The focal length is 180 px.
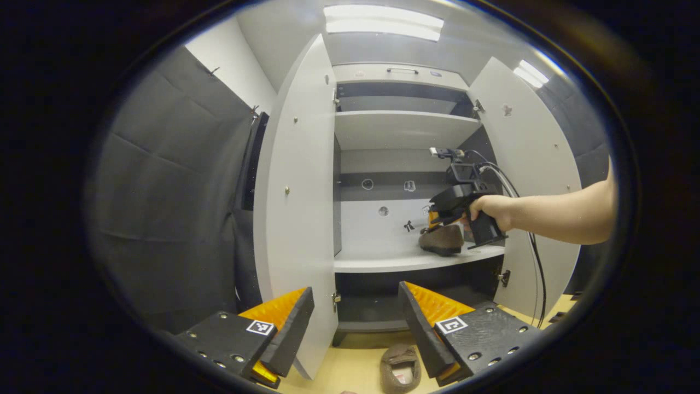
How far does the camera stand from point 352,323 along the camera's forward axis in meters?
0.368

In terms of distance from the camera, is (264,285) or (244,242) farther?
(244,242)

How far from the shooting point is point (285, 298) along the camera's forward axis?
117mm

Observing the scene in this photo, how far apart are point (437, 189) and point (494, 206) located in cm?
41.4

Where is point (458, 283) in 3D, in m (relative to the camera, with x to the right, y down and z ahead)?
(0.418, 0.372, 0.509)

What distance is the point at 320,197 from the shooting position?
0.333 metres

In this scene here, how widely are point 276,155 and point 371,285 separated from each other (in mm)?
620

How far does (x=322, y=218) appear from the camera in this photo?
0.341 meters

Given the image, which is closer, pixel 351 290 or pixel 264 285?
pixel 264 285

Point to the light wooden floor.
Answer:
[344,372]

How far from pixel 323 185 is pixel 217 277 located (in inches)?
38.13

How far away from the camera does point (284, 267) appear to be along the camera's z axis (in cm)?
16.6

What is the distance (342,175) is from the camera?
720mm

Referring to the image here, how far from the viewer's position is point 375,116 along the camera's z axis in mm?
482

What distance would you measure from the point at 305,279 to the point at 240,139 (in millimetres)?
1282

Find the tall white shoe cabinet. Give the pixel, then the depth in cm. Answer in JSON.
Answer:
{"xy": [402, 131], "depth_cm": 55.4}

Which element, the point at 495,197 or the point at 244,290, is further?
the point at 244,290

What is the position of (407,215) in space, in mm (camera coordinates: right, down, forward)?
(212, 69, 630)

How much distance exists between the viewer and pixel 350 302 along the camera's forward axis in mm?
495
